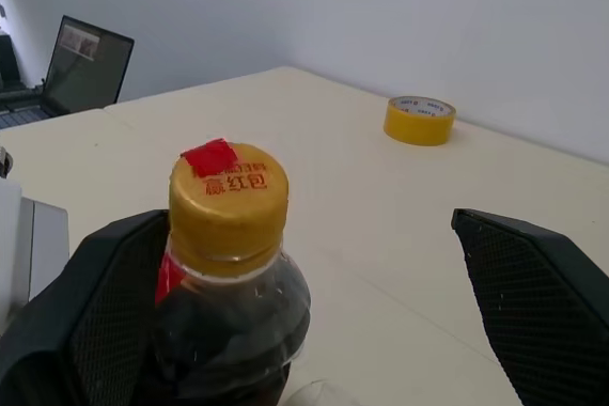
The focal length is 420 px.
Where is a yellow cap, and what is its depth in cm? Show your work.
Position in the image: (228, 215)
Opposite edges: (170, 210), (286, 210)
Size in pixels = 286 - 170 = 116 px
Physical size ≈ 2.6 cm
Depth = focal length · physical size / size in pixels = 420 · 2.6 / 116 = 9.4 cm
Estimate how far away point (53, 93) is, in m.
0.95
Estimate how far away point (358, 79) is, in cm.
75.0
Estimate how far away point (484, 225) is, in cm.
9.1
